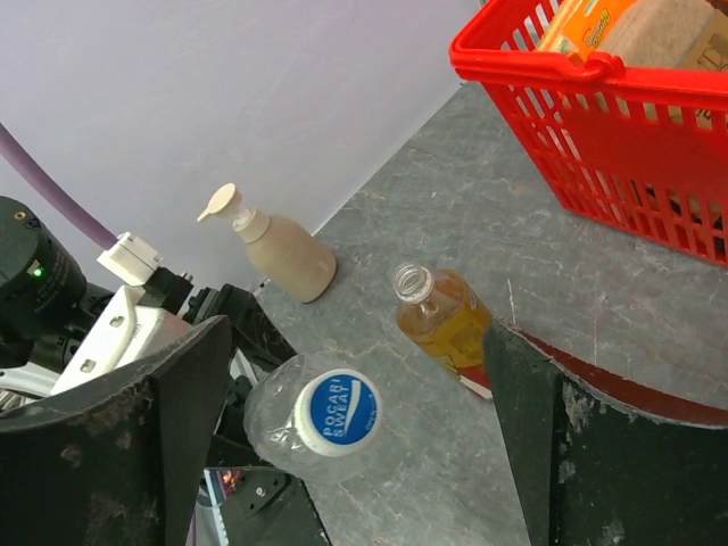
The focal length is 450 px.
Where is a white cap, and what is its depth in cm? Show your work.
Position in the image: (337, 410)
Edge pixels: (298, 433), (378, 392)
Apparent size = sqrt((378 - 298)**2 + (433 - 392)**2) = 90 px
Real size ~ 3.2 cm
Distance = focal length * real size / apparent size = 450 * 3.2 / 90 = 16.0 cm
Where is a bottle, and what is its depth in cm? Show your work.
Position in the image: (284, 250)
Edge pixels: (214, 194), (327, 286)
Apparent size = sqrt((327 - 214)**2 + (286 - 194)**2) = 146 px
Real size ~ 20.5 cm
Distance = focal length * real size / apparent size = 450 * 20.5 / 146 = 63.2 cm
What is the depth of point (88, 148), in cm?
62.1
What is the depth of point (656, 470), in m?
0.062
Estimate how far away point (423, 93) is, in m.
0.817
